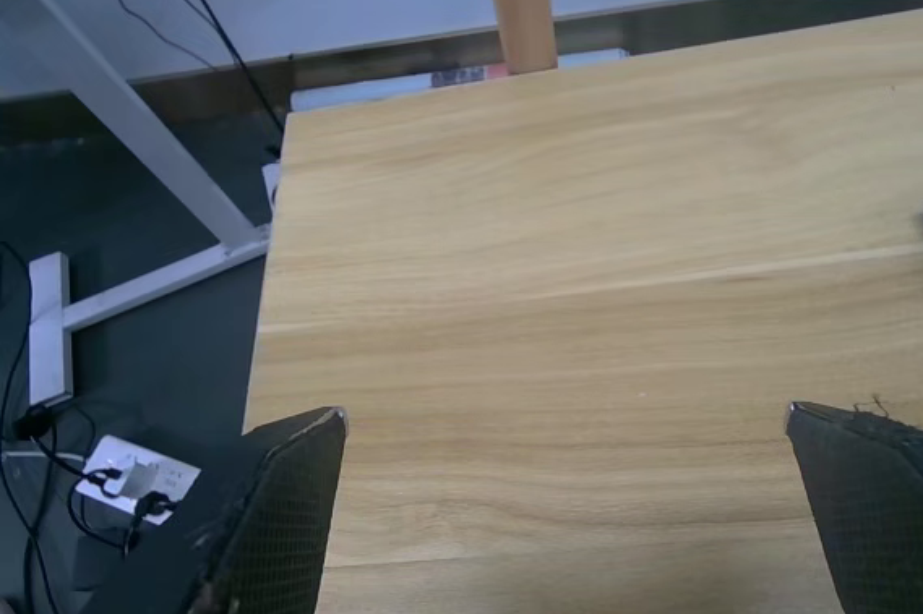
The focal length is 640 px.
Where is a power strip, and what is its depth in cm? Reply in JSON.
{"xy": [138, 473], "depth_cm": 90.7}
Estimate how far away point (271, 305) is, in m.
0.23
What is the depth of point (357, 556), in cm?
17.7
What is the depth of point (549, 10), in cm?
23.8
